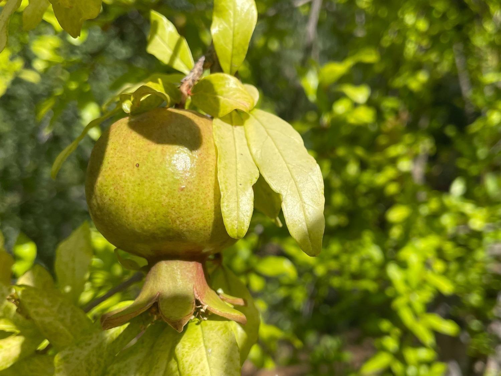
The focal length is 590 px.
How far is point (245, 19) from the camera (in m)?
0.260
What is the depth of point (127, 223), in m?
0.220
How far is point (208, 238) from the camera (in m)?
0.228
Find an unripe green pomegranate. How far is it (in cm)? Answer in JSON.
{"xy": [157, 186], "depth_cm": 21.7}
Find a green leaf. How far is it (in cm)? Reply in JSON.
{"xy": [289, 176], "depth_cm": 22.6}
